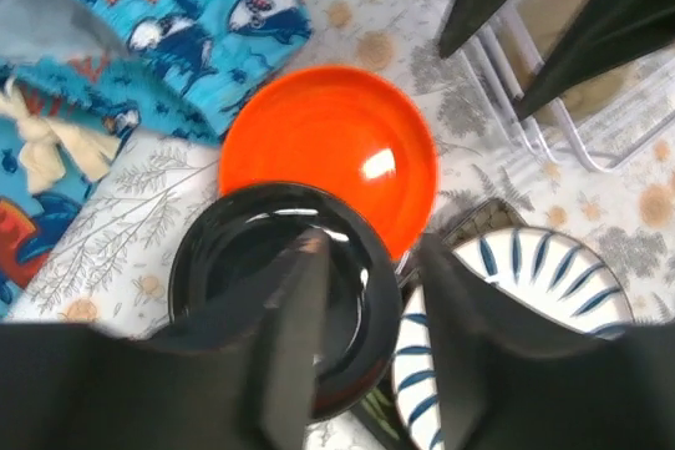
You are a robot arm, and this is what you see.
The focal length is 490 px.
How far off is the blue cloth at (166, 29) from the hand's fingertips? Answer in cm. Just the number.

21

